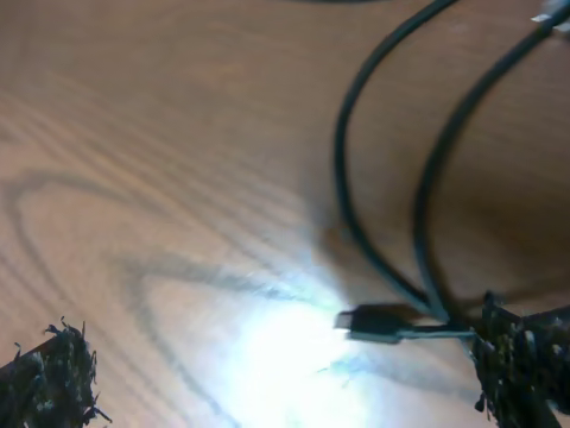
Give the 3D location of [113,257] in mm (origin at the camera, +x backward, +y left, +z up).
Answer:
(-211, 96, -24)

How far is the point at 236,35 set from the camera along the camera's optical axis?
191 mm

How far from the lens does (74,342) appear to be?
0.289ft

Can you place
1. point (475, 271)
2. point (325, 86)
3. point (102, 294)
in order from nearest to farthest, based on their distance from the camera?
point (475, 271)
point (325, 86)
point (102, 294)

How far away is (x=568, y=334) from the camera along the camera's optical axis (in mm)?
141

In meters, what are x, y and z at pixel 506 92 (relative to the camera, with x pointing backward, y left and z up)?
(-0.151, -0.085, 0.047)

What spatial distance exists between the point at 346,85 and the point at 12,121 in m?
0.218

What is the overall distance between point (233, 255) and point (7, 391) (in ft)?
0.404

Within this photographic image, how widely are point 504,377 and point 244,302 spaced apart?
4.87 inches

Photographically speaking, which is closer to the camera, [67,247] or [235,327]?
[235,327]

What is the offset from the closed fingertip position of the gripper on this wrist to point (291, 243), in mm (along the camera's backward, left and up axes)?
(-83, -7, 21)

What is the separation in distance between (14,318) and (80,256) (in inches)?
2.68

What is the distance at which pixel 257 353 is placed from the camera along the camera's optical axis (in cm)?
18.1

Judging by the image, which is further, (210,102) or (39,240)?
(39,240)

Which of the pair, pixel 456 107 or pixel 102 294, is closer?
pixel 456 107

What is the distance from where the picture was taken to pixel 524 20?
15.0cm

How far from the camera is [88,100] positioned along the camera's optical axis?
0.222m

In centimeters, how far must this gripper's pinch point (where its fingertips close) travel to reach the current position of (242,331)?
9.3

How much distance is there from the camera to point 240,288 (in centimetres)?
18.5

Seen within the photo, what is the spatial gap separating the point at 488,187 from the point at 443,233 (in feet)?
0.080

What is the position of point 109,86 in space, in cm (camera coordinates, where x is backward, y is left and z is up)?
(-21.7, 10.1, 7.4)

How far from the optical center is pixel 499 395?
0.080 m

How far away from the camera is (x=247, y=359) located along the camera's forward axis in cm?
18.2

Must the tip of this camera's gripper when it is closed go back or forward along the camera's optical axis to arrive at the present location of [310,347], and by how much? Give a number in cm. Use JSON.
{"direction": "forward", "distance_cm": 7.8}

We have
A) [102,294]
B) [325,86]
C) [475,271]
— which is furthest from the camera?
[102,294]

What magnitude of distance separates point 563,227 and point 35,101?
28.8 cm

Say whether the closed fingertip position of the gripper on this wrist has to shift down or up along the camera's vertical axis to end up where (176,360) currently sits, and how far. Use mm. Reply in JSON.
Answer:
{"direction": "down", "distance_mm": 41}
